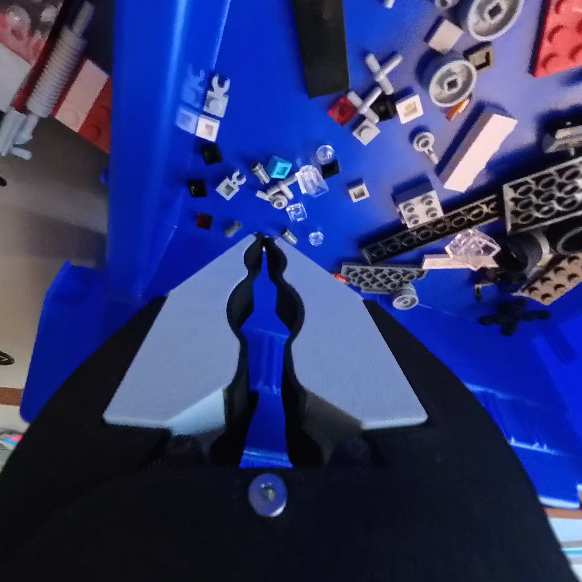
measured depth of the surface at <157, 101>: 8.2 cm
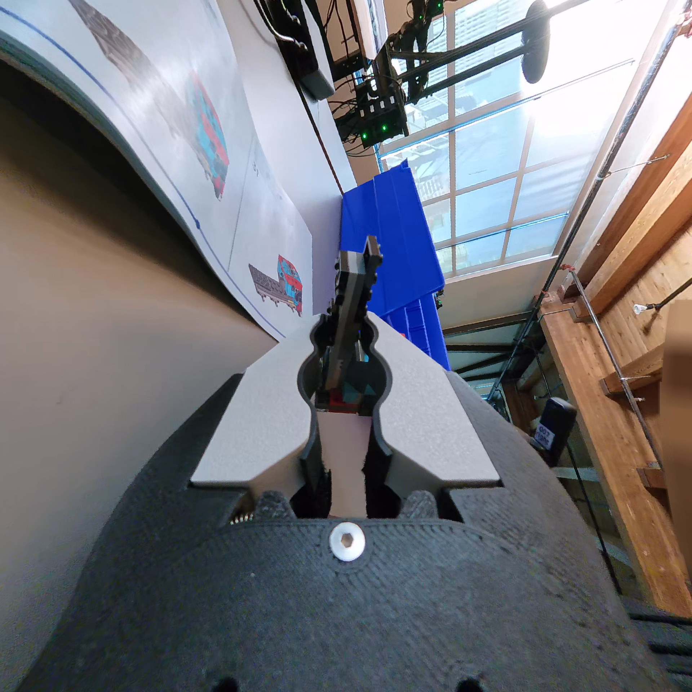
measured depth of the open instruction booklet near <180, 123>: 9.8 cm
